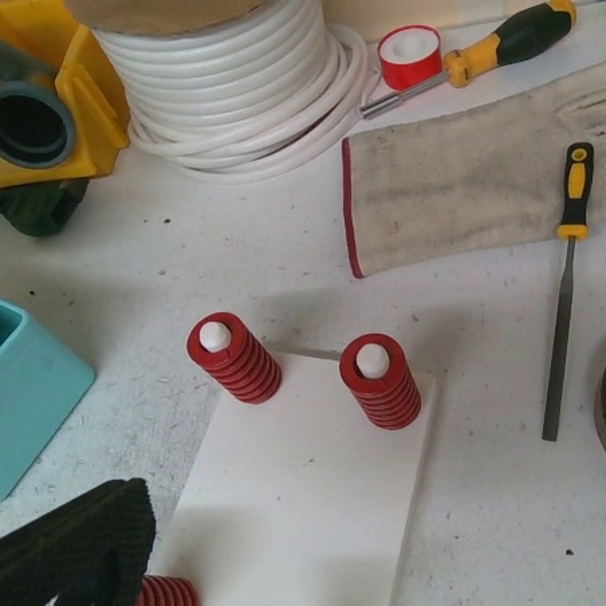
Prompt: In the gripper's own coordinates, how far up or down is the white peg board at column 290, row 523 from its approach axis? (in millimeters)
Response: down 131 mm

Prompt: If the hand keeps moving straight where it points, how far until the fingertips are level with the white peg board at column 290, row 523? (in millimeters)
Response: about 111 mm

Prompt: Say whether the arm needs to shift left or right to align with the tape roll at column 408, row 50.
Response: right

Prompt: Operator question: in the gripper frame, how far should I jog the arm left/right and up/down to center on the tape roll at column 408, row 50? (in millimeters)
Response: right 14 mm / up 78 mm

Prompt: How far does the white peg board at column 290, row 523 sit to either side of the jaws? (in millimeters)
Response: left 47 mm

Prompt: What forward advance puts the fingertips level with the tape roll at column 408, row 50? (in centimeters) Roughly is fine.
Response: about 40 cm

